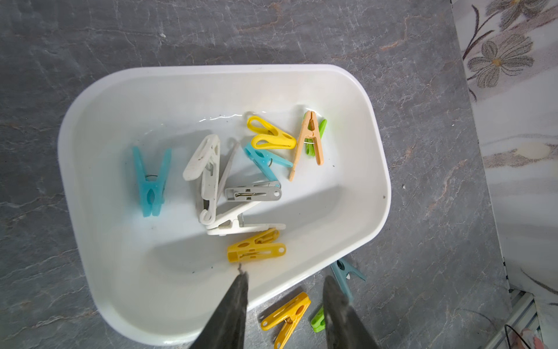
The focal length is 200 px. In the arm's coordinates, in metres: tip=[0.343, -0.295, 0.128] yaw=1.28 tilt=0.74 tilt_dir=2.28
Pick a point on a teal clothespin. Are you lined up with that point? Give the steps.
Teal clothespin: at (152, 188)
Spot straight below the gripper: (235, 242)
Offset right in the image ≈ -0.071 m
Offset up in the image ≈ 0.047 m
Image right, in the arm's axes = (cos(yaw), sin(yaw)) = (cos(1.28), sin(1.28)) = (0.287, 0.958)
Image up, in the arm's axes = (-sin(yaw), cos(yaw)) = (-0.958, 0.287)
Move = offset right · image right + offset up · image up = -0.071 · (0.287, 0.958) + 0.047 · (-0.958, 0.287) = (-0.065, -0.055) m
New position = tip + move = (0.343, -0.295) + (-0.065, -0.055) = (0.278, -0.350) m
Distance to move = √((-0.065)² + (-0.055)²) = 0.085 m
Lined up (within 0.02 m)? 0.085 ≥ 0.02, so no
